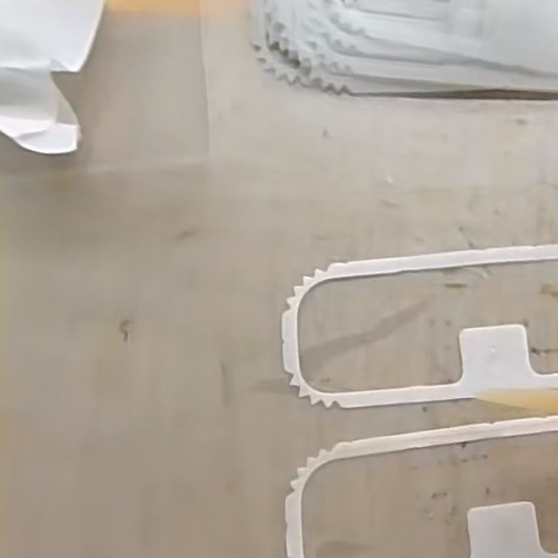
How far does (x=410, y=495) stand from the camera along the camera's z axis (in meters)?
0.29

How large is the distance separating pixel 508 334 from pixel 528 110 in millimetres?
111

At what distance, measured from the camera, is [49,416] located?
0.32 metres

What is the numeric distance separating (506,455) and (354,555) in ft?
0.27

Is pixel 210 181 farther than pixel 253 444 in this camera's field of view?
Yes

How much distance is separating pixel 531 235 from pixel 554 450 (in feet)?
0.34

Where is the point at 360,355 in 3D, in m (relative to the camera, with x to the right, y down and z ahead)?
(0.038, 0.036, 0.315)

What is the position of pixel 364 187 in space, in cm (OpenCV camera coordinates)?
(4.2, -4.2, 33.6)

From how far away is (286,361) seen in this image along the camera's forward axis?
12.47 inches

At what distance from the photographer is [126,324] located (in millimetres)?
327

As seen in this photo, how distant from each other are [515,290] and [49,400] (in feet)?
0.72

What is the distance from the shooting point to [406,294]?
0.32 meters

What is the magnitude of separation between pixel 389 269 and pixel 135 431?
0.14 m

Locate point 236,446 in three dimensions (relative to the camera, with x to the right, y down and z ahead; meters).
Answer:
(-0.019, 0.076, 0.309)

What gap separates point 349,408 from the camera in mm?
308

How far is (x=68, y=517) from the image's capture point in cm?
30.7

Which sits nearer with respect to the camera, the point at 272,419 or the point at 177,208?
the point at 272,419

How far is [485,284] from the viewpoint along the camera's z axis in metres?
0.32

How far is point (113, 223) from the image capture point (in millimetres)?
342

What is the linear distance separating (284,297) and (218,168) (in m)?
0.07
